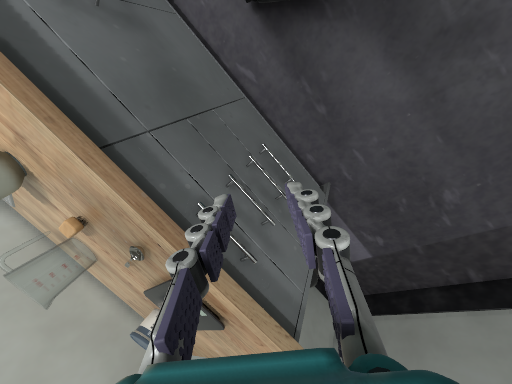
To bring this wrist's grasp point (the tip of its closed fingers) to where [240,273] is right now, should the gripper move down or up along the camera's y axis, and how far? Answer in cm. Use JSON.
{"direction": "down", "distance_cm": 18.7}

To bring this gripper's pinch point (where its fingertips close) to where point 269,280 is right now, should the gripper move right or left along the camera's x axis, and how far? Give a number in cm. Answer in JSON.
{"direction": "right", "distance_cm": 3.4}

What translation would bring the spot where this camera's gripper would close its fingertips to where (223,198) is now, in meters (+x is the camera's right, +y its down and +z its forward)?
(-0.028, -0.009, 0.006)

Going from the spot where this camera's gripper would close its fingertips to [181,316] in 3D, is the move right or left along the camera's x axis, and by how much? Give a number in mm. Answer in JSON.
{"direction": "left", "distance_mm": 30}

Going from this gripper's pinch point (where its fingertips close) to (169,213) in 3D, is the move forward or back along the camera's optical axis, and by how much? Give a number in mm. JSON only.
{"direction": "forward", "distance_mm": 289}

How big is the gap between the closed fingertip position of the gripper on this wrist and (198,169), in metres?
0.439

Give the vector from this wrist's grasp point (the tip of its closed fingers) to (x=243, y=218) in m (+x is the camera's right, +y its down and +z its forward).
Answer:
(-0.039, 0.063, 0.429)

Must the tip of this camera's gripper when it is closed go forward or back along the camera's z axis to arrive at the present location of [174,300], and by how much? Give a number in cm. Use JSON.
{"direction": "back", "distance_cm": 7.5}

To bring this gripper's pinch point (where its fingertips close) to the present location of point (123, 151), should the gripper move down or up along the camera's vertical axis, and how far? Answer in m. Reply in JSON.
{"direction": "up", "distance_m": 0.103}

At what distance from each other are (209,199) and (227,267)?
179 mm

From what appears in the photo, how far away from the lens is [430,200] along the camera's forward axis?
3.266 feet

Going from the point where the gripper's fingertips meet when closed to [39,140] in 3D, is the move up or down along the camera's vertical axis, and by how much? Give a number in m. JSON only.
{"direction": "up", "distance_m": 0.107}

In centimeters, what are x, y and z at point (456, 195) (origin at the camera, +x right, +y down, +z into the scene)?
(95.4, 1.7, 94.0)

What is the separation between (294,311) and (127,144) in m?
0.600

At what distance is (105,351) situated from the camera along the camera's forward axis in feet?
2.244

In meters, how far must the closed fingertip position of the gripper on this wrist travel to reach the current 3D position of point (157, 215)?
0.301

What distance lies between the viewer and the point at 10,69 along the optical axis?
12.92 inches

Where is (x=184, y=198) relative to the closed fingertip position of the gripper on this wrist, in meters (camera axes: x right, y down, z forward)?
(-0.176, 0.001, 0.331)

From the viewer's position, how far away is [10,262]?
2.086 feet

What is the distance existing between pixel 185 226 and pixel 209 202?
97 millimetres
